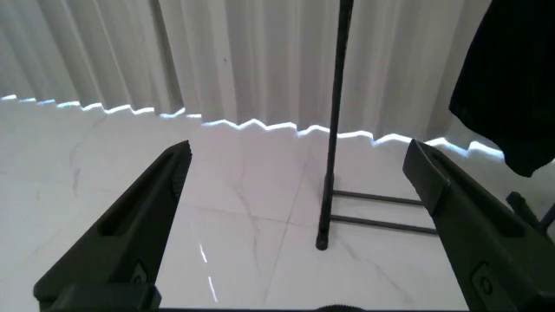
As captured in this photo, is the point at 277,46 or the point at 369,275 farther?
the point at 277,46

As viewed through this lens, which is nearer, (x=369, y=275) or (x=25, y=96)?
(x=369, y=275)

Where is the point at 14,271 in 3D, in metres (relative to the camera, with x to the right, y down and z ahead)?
(-0.829, 0.357, 0.863)

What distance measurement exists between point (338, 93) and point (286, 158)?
1.896 ft

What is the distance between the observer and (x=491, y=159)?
1296 millimetres

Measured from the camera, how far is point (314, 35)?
129.8 centimetres

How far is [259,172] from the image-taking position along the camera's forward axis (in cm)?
125.9

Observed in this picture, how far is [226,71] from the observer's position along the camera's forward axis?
4.765 ft

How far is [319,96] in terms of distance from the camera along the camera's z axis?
1467mm

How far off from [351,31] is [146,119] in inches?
48.26

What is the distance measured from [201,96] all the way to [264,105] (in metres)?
0.363

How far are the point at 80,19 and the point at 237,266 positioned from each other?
159.3 cm

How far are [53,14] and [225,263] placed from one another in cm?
169.3

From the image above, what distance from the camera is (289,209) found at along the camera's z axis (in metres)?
1.079

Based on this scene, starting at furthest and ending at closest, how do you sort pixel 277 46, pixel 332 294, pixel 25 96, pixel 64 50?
pixel 25 96 → pixel 64 50 → pixel 277 46 → pixel 332 294

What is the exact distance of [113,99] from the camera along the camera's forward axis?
1767 mm

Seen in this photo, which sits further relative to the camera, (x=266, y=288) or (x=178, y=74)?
(x=178, y=74)

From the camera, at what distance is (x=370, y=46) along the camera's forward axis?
1.282 meters

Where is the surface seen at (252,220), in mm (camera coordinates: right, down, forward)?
(-93, 232, 1040)

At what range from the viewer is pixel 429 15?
3.792ft

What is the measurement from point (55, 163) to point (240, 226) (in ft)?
3.367

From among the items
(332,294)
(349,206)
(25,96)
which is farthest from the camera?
(25,96)

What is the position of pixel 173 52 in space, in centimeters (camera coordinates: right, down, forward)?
(-55.7, -56.6, 148.4)
